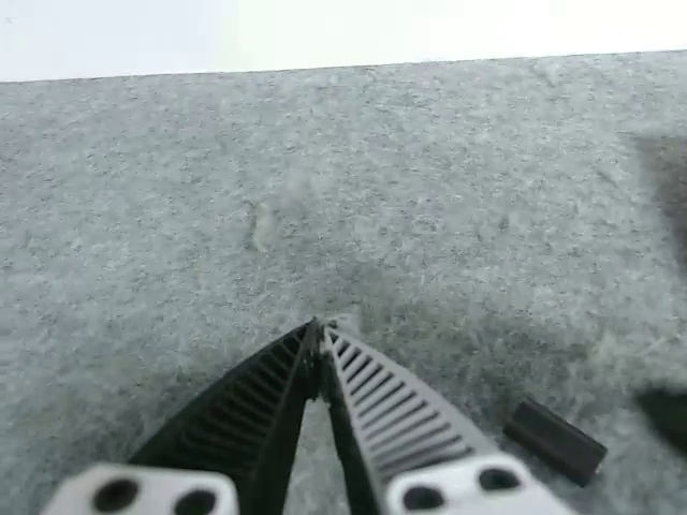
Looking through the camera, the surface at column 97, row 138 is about 369mm away.
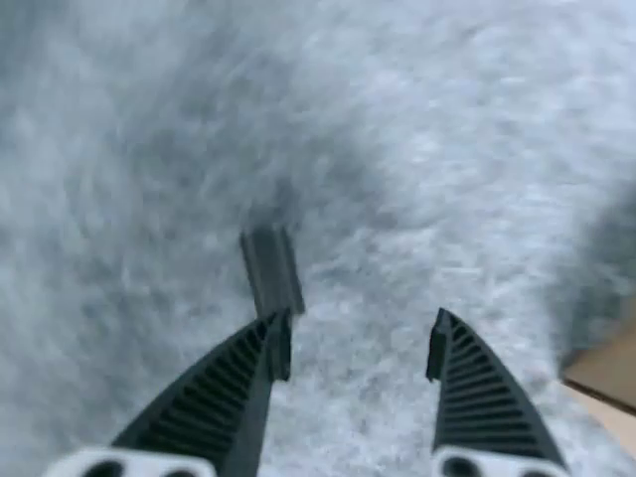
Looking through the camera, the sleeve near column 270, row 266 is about 157mm away.
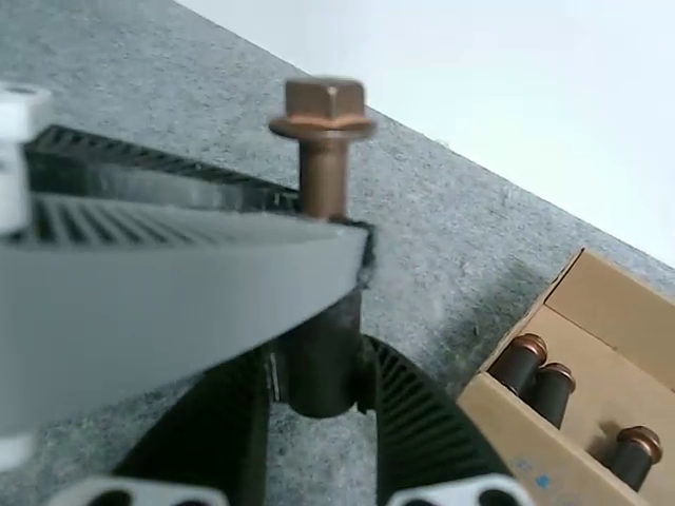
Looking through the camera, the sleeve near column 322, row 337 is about 107mm away.
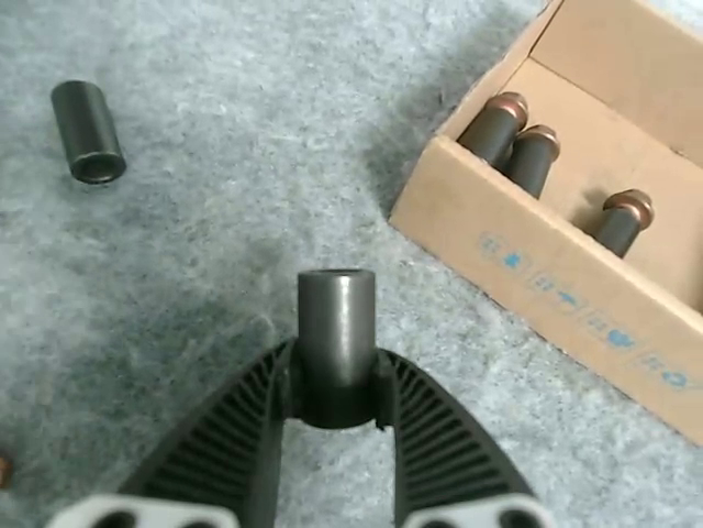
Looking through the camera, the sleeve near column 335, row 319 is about 116mm away.
